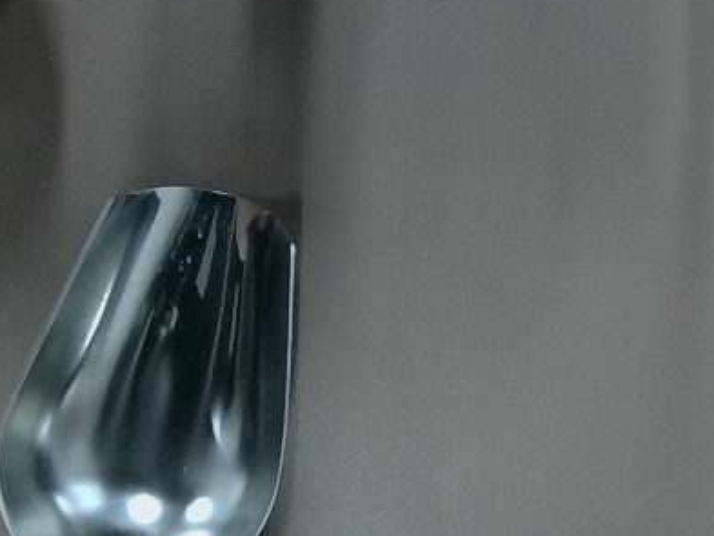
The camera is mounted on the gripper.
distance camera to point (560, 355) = 12.7 inches
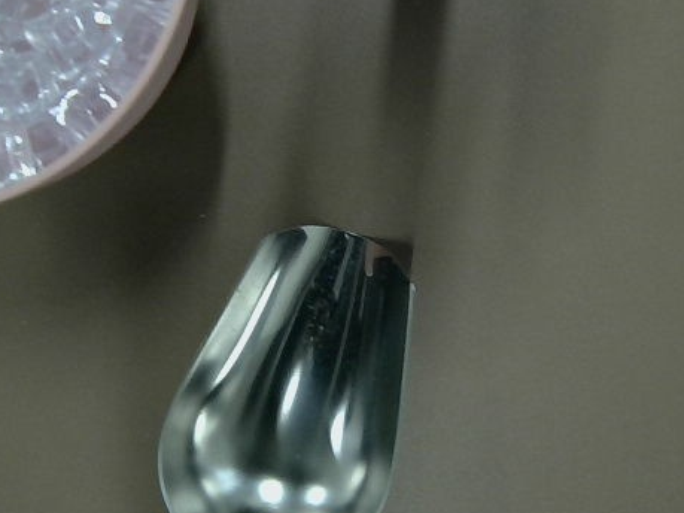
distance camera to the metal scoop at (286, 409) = 11.6 inches
